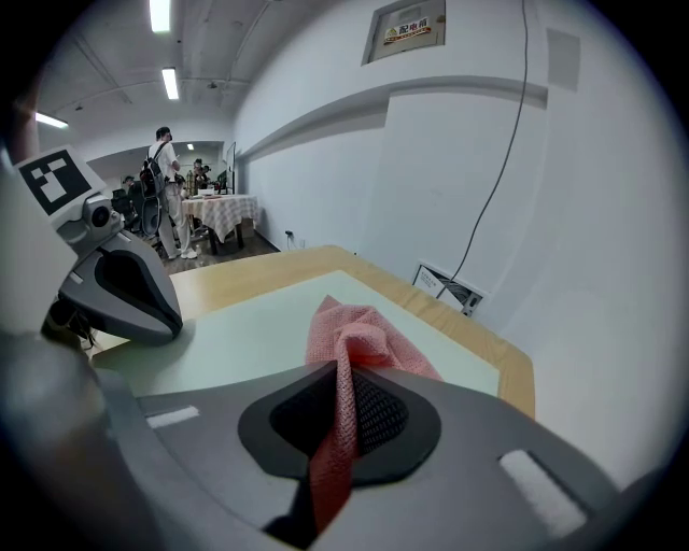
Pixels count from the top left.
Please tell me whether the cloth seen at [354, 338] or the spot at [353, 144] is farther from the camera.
The spot at [353, 144], it's more distant.
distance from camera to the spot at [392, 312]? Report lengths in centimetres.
It's 17.7 cm away.
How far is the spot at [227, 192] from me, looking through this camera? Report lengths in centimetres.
291.9 cm, roughly.
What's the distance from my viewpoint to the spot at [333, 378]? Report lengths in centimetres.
The camera is 8.9 cm from the spot at [333, 378].
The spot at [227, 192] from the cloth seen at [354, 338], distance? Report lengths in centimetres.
That's roughly 434.4 cm.
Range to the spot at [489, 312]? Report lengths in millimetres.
It's roughly 476 mm from the lens.
